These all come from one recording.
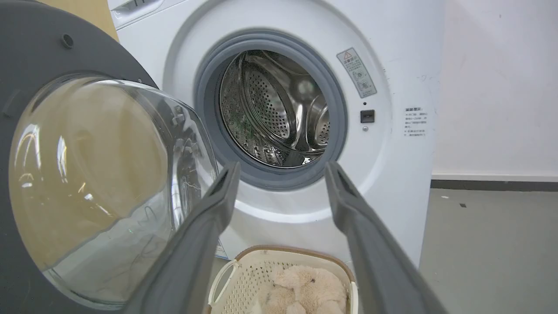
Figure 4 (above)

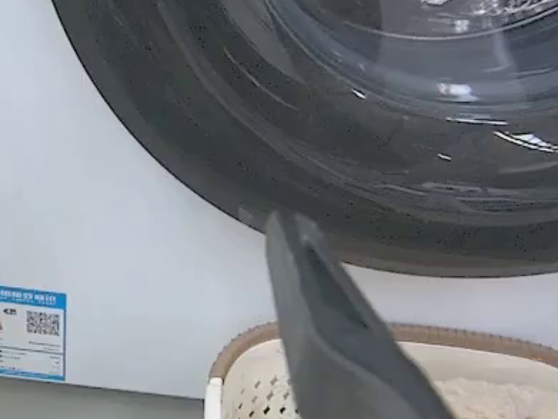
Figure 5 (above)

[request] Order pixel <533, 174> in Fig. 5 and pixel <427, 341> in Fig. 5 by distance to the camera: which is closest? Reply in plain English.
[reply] Should be pixel <533, 174> in Fig. 5.
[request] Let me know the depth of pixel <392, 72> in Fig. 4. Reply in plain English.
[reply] Close to 11.9 inches.
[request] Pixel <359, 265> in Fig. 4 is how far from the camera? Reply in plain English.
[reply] Somewhere near 2.8 inches.
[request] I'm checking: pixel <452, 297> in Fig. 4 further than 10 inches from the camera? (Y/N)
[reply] Y
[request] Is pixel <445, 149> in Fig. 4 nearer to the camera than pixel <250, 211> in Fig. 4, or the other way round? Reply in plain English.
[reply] Looks like pixel <250, 211> in Fig. 4.
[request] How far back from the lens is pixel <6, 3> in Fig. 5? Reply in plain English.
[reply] I'd say 14.3 inches.
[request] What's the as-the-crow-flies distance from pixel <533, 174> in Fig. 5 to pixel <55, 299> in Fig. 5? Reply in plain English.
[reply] About 13.2 inches apart.
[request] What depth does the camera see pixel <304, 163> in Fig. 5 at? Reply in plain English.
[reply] It's roughly 16.5 inches from the lens.
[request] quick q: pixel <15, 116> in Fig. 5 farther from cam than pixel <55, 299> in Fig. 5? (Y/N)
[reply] N
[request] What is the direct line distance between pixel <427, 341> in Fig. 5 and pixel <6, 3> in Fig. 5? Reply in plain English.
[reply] About 14.7 inches, straight-line.
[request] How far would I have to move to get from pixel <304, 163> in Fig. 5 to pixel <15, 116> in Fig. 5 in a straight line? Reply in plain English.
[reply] Around 7.0 inches, point to point.
